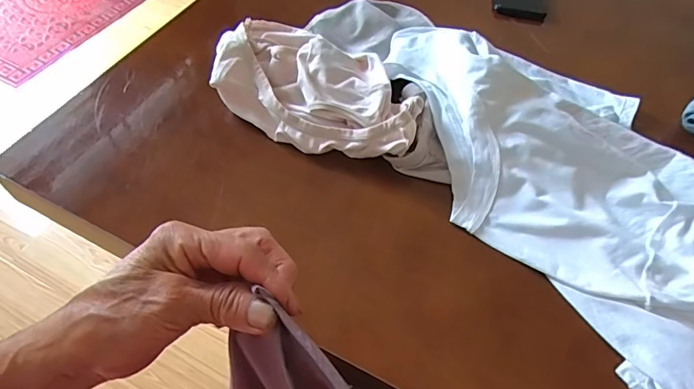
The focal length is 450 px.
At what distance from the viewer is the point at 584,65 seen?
600 millimetres

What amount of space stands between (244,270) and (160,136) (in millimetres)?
315

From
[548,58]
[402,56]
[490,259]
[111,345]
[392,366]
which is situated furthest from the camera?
[548,58]

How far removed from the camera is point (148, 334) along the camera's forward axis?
0.220 metres

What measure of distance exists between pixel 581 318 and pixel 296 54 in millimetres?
383

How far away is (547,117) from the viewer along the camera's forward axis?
472 millimetres

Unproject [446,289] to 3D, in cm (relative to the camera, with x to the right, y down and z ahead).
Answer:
(8.7, 8.3, 40.0)

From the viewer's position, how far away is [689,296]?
39.6 cm

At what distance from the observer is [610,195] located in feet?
1.538

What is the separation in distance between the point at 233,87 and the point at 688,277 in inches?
18.98

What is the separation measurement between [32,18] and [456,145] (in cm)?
182.4

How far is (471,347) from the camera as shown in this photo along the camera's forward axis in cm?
37.4

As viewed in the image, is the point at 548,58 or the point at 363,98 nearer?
the point at 363,98

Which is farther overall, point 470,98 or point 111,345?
point 470,98

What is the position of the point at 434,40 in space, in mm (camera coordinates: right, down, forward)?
(101, -179, 525)

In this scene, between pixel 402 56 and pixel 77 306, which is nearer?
pixel 77 306

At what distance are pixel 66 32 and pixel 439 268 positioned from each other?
5.772 ft

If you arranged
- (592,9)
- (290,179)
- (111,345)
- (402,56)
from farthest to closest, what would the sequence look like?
(592,9), (402,56), (290,179), (111,345)

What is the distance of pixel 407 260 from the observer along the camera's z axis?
0.418 metres

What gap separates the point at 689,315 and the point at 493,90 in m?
0.269

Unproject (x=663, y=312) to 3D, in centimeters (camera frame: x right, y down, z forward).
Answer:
(27.5, 10.3, 39.7)

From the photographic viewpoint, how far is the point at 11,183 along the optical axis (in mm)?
454

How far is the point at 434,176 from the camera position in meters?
0.476
